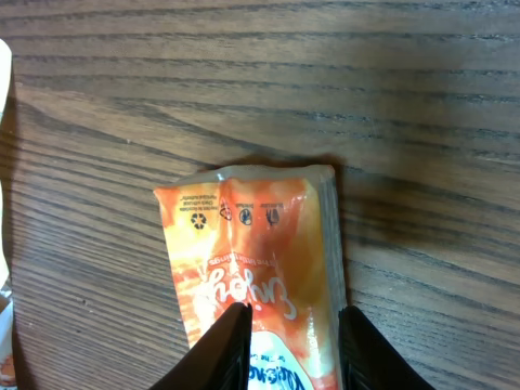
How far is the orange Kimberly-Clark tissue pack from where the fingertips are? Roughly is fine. approximately 29 millimeters
